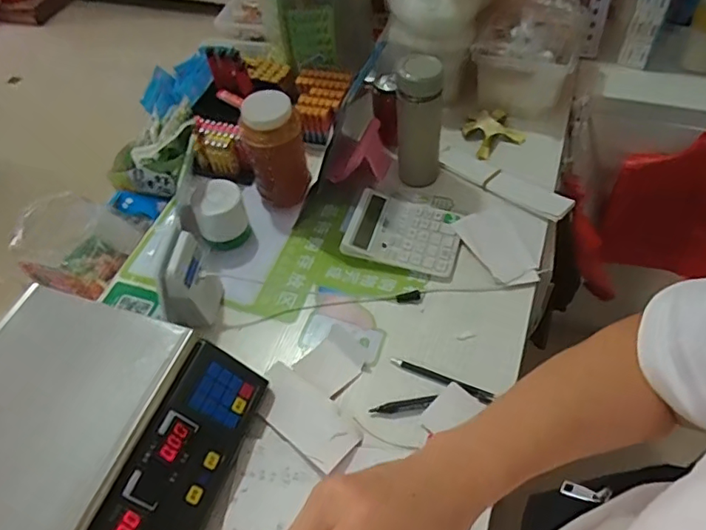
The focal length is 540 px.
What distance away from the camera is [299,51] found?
0.93 m

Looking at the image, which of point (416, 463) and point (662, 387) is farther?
point (662, 387)

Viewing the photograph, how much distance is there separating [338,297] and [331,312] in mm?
27

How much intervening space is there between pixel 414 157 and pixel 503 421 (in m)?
0.57

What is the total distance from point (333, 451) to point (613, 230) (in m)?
0.82

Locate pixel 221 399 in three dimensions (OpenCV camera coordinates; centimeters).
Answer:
(-15.1, 15.3, 61.4)

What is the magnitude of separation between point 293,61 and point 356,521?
2.806ft

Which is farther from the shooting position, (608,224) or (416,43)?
(608,224)

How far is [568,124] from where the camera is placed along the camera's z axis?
985 mm

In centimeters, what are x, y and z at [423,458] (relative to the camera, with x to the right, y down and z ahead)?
(3.9, 10.6, 29.4)

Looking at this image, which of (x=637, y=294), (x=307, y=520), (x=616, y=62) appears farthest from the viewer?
(x=637, y=294)

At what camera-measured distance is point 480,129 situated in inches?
35.75

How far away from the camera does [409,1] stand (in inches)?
32.21

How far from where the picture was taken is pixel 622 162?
1029mm

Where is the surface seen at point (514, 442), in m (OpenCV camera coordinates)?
(0.094, 0.102, 0.311)

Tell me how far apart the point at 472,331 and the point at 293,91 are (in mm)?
495

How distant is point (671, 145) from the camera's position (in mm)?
986

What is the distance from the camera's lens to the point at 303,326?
73.5cm

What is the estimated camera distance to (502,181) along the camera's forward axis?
0.85 metres

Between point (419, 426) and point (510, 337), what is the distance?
0.566 feet

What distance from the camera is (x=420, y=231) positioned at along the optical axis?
795mm

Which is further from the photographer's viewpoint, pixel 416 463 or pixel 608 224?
pixel 608 224

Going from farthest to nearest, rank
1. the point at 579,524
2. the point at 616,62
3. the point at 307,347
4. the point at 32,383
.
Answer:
the point at 616,62 > the point at 307,347 > the point at 32,383 > the point at 579,524
